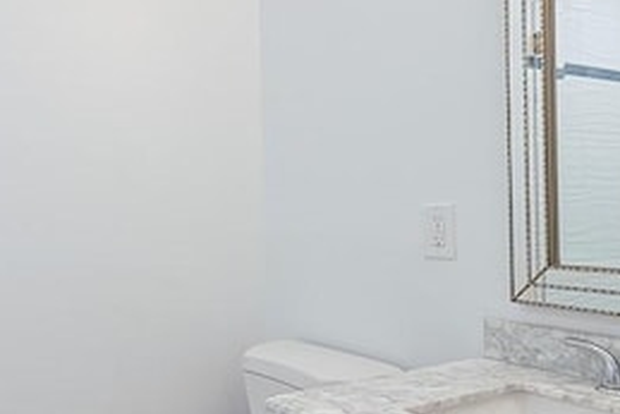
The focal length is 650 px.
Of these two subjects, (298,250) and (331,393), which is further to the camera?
(298,250)

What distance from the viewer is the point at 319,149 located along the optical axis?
70.9 inches

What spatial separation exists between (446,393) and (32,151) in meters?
1.10

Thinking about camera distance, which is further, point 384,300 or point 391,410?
point 384,300

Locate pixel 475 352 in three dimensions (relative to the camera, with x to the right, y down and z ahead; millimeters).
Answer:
(324, 303, 1427)

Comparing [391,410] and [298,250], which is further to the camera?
[298,250]

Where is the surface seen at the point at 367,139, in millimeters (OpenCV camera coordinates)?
(125, -164, 1661)

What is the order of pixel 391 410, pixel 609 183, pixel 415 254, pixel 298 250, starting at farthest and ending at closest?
pixel 298 250
pixel 415 254
pixel 609 183
pixel 391 410

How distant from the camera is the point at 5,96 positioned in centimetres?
150

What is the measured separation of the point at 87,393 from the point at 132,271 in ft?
1.13

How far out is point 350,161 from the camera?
1.70m

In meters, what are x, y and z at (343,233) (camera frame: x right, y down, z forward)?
(0.07, 0.07, 1.73)

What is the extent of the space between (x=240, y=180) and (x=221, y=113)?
209 mm

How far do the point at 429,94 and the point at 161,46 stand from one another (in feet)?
2.49

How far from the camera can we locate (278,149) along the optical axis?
195cm

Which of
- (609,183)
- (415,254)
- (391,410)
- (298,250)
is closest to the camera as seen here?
(391,410)

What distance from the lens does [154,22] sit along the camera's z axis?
178 cm

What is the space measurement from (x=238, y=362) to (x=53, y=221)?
0.71 meters

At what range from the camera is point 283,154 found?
1929 millimetres

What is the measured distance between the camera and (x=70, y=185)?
1.61 m

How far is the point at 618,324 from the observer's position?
122 centimetres

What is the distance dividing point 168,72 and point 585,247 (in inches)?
44.5

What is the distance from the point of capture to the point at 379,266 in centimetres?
163
